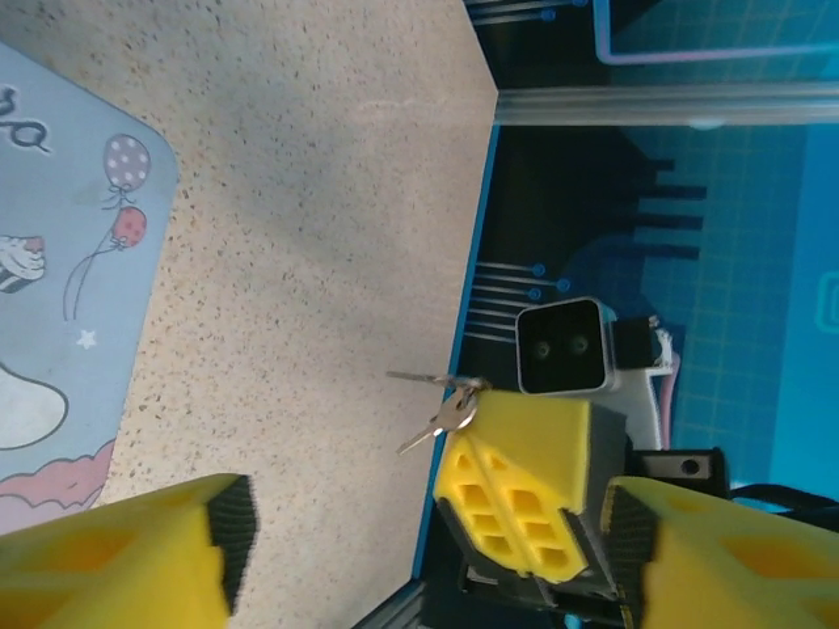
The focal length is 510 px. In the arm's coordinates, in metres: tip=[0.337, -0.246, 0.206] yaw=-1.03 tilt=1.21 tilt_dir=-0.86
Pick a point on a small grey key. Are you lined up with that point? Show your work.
Small grey key: pixel (459, 409)
Going straight down, the gripper lands at: (13, 392)
Error right in the picture: about 0.055 m
Error up in the picture: about -0.011 m
Picture right, in the arm's axes = (cos(yaw), sin(yaw)) = (cos(-1.03), sin(-1.03)) = (0.515, -0.857)
Picture up, in the arm's axes = (-sin(yaw), cos(yaw)) = (0.857, 0.515)
Move = error right * picture right + error up * picture up = 0.055 * (0.515, -0.857) + (-0.011) * (0.857, 0.515) = (0.019, -0.053) m
New position = tip + move = (0.337, -0.246) + (0.019, -0.053) = (0.356, -0.299) m
Length of the move = sqrt(0.019^2 + (-0.053)^2) = 0.056 m
Lined up (within 0.02 m)? 0.056 >= 0.02, so no
